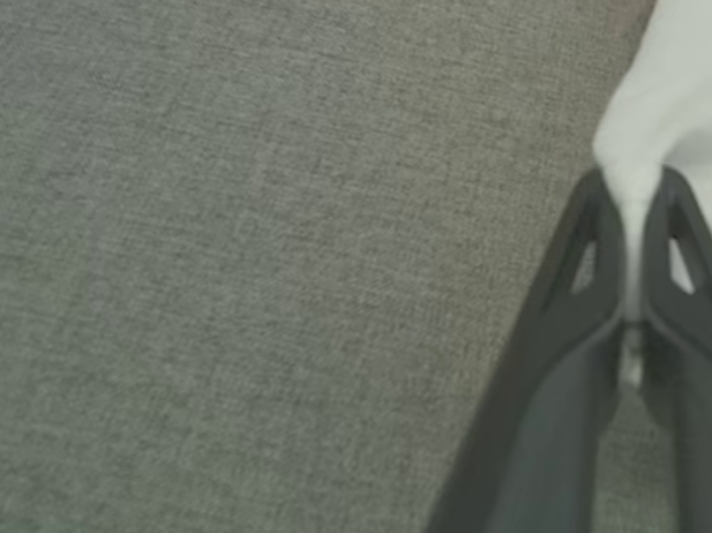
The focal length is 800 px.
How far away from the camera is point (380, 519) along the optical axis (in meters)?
0.143

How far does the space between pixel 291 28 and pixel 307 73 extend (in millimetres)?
15

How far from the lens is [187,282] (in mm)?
165

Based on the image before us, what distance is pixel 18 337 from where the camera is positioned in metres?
0.163

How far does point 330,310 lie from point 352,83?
0.182 feet

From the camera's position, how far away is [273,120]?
0.593ft

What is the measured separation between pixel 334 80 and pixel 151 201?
46 millimetres

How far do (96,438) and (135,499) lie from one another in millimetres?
13

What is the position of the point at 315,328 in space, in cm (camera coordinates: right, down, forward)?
(-0.7, 1.1, 15.8)

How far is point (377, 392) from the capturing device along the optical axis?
152 mm

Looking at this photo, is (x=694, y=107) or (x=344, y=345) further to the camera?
(x=344, y=345)

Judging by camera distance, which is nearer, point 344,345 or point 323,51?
point 344,345

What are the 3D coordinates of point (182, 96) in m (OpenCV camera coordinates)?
(-0.036, -0.037, 0.186)

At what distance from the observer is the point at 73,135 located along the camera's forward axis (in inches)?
7.19

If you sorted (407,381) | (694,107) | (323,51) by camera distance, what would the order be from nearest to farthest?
(694,107), (407,381), (323,51)

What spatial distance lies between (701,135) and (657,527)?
0.069 metres

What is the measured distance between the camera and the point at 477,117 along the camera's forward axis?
0.177 metres

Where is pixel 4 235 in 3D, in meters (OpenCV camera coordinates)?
(-0.063, -0.007, 0.173)

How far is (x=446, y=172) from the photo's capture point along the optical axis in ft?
0.562

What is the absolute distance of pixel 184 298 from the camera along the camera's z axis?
0.536ft

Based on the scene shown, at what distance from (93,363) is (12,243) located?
0.030 metres

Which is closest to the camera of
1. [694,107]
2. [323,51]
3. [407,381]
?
[694,107]
